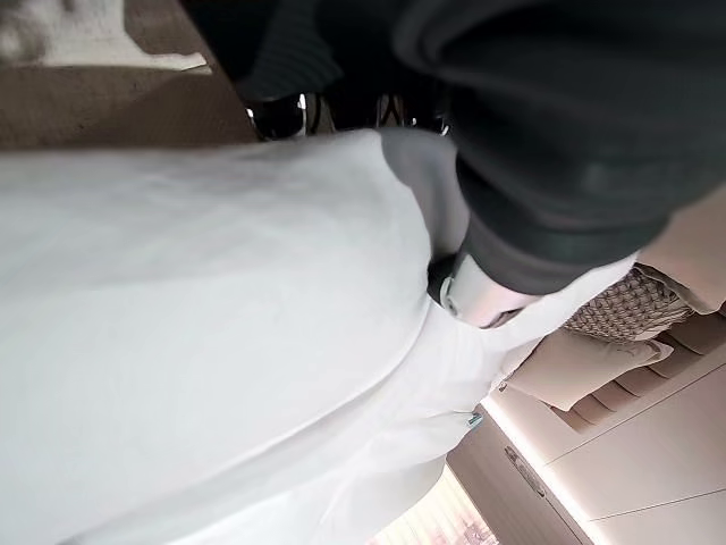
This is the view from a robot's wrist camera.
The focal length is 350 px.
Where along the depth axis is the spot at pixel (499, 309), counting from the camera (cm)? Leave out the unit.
9.6

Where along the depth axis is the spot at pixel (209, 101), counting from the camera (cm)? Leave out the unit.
12.3

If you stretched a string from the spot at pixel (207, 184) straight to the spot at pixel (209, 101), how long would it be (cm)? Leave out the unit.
5.2

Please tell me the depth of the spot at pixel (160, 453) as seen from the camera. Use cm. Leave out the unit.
9.6

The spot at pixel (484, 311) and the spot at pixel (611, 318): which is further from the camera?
spot at pixel (611, 318)

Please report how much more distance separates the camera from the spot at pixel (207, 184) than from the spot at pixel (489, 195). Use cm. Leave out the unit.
2.2

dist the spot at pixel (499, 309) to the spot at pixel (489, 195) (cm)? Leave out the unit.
3.8

